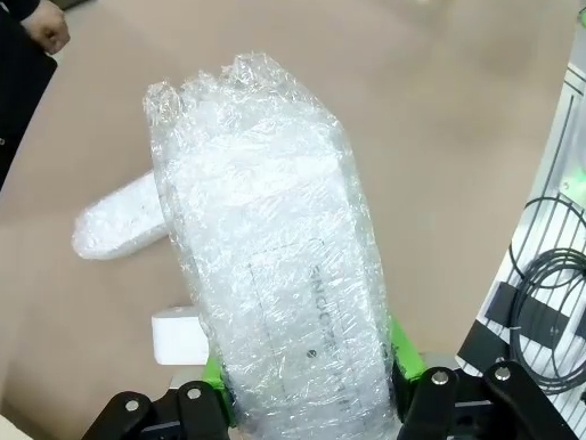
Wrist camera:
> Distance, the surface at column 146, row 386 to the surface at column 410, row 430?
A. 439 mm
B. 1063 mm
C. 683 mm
A
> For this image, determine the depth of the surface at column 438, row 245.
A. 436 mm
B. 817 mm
A
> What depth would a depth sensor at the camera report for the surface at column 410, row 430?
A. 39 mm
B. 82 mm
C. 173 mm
B
